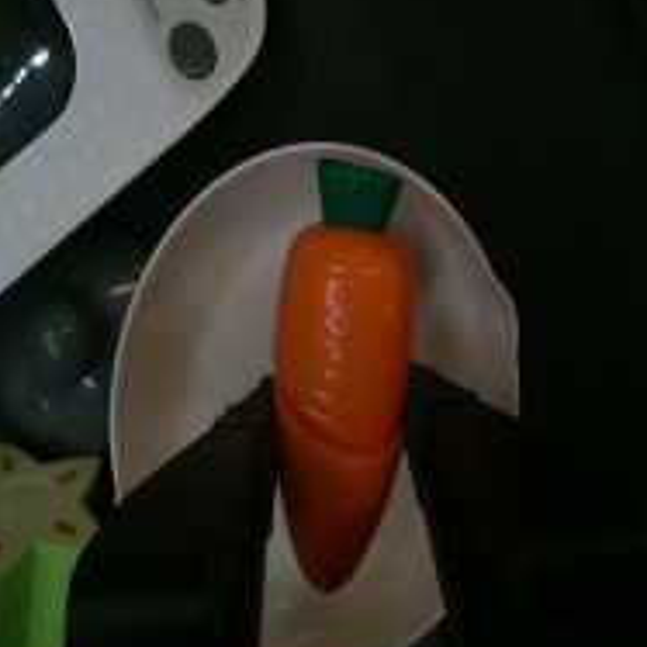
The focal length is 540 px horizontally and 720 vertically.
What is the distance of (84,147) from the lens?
143 mm

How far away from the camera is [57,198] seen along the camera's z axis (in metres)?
0.14

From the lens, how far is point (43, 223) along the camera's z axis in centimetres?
14.2

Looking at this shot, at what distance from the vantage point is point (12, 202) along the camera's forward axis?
141 millimetres

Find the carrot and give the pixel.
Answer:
(344, 375)

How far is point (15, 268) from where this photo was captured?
0.14 metres

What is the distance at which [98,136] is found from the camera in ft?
0.47

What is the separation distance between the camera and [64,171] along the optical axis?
0.14 m
